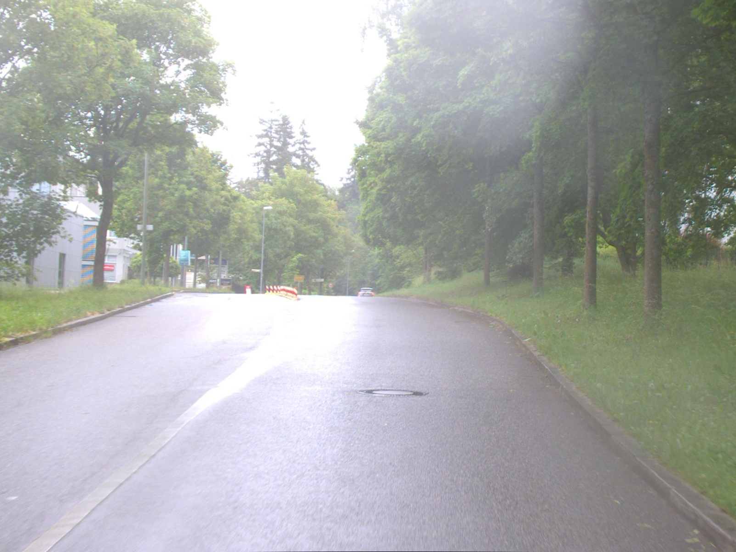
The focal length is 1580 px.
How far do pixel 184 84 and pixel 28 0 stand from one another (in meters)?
12.1

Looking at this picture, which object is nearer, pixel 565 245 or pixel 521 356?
pixel 521 356

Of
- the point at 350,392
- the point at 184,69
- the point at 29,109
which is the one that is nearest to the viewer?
the point at 350,392

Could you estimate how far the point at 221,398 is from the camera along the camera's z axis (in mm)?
15347

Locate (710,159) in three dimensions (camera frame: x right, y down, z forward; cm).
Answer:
(703, -237, 3232)

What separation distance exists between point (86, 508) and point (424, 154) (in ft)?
152

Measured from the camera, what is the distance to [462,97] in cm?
4362

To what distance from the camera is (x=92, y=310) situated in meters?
33.0

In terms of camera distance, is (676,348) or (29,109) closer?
(676,348)

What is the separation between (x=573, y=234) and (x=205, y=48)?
44.9ft

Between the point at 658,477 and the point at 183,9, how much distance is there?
42.6 m

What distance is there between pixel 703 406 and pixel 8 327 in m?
13.8

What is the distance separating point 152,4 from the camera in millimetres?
51004

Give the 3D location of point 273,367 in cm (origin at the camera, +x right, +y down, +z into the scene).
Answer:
(-117, 113, 1954)

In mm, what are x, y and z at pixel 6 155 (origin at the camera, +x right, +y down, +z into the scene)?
(-8816, -2933, 38529)

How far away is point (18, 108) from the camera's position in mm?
38137

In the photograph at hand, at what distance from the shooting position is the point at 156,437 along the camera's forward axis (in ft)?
40.4

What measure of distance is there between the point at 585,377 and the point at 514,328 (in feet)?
43.4

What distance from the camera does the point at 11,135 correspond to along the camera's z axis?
39.9 metres

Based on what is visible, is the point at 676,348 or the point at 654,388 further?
the point at 676,348

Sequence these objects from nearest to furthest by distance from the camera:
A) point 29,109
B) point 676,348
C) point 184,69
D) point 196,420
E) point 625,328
point 196,420
point 676,348
point 625,328
point 29,109
point 184,69

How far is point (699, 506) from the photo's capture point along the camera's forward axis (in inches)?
357

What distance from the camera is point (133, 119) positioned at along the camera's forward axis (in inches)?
2053
